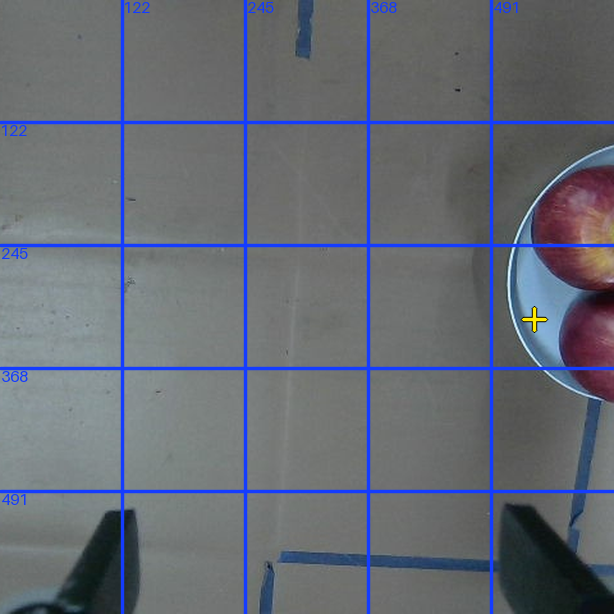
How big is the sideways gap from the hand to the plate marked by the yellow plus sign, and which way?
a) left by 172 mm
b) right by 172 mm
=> b) right by 172 mm
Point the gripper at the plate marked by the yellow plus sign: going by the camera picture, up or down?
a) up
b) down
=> a) up
